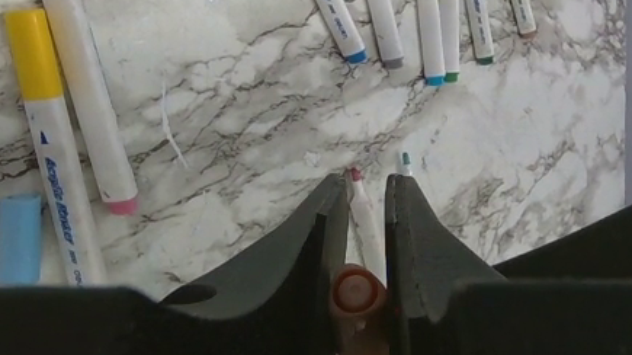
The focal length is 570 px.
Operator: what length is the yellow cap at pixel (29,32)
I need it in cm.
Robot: 3.0 cm
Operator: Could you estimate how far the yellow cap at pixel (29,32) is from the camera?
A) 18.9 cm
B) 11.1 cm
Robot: A)
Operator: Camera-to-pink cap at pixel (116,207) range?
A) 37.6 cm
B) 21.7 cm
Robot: B)
